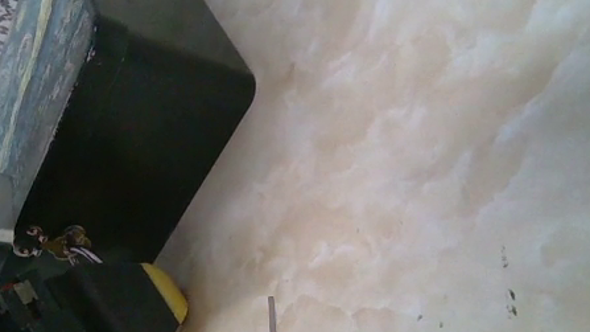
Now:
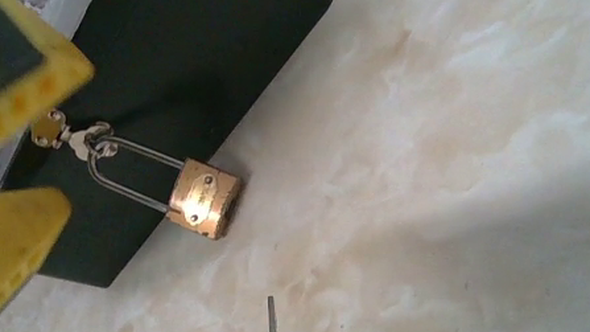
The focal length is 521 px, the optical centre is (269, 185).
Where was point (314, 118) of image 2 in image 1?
[239, 136]
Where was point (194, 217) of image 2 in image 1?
moved
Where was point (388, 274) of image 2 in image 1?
[310, 236]
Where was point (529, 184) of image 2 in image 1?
[382, 158]
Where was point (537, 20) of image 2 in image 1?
[371, 49]
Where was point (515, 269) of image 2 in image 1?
[382, 213]
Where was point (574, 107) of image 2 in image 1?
[399, 104]
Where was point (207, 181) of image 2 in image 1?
moved
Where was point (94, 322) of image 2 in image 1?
out of view
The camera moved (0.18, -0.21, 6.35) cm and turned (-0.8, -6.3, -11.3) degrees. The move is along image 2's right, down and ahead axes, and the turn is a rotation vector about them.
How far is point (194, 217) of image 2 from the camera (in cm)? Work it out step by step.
Match in image 1: it moved, so can't triangulate
Depth by eye ≈ 22.8 cm
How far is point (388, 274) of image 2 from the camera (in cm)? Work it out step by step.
Match in image 1: (310, 236)
Lens distortion: small
Without the rotation = (310, 236) rotated by (0.8, 6.3, 11.3) degrees = (358, 242)
Disparity in y = 242 − 274 = -32 px
Pixels from centre = 242 − 185 = 57 px
Depth = (focal length × move down − pixels from centre × move ahead) ÷ disparity = (521 × (-0.21) − 57 × 6.35) ÷ (-32) = (-109.41 − 361.95) ÷ (-32) = -471.36 ÷ (-32) = 14.7 cm
